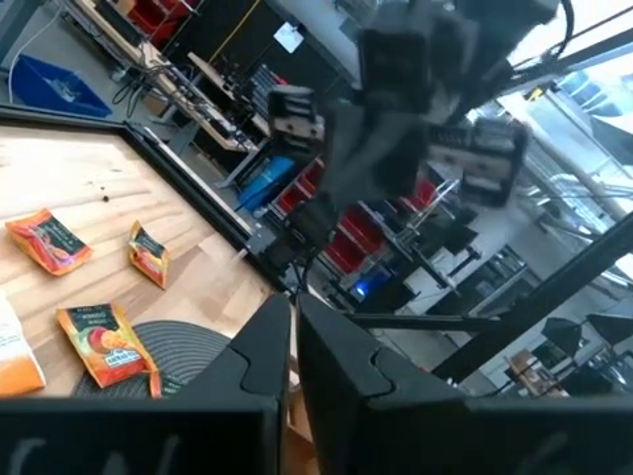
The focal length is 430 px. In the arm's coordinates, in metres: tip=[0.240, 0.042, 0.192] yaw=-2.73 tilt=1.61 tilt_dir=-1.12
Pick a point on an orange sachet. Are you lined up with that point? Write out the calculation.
Orange sachet: at (38, 232)
Going straight down, the gripper lands: below the image
Offset right in the image ≈ -0.114 m
Offset up in the image ≈ 0.279 m
Image right, in the arm's axes = (cos(yaw), sin(yaw)) = (cos(-2.73), sin(-2.73)) = (-0.916, -0.400)
Image up, in the arm's axes = (-sin(yaw), cos(yaw)) = (0.400, -0.916)
Move = offset right × image right + offset up × image up = -0.114 × (-0.916, -0.400) + 0.279 × (0.400, -0.916) = (0.216, -0.210) m
Target = tip + move = (0.240, 0.042) + (0.216, -0.210) = (0.456, -0.168) m
Distance to move = √(0.216² + (-0.210)²) = 0.301 m
Lined up (within 0.02 m)? 0.301 ≥ 0.02, so no
